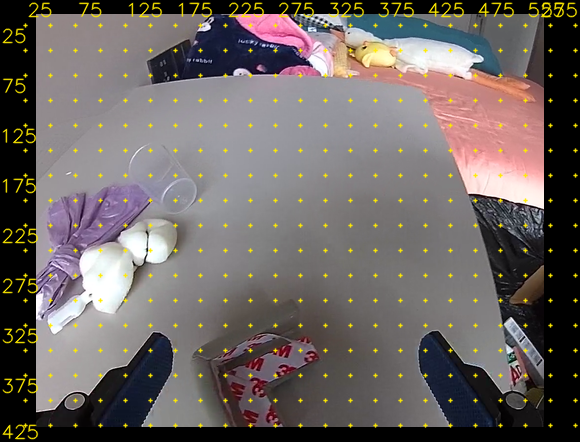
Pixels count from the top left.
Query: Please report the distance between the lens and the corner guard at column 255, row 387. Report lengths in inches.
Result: 4.9 inches
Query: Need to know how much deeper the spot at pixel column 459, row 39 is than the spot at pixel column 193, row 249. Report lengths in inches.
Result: 48.3 inches
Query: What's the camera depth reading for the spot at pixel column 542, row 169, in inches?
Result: 30.6 inches
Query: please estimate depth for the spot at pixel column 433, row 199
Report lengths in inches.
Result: 9.3 inches
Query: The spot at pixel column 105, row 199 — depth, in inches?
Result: 9.5 inches
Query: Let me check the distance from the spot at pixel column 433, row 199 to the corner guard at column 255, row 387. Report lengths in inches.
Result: 7.9 inches
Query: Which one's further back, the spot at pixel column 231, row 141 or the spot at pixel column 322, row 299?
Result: The spot at pixel column 231, row 141
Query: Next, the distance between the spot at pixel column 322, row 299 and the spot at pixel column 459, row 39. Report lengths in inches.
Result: 79.2 inches
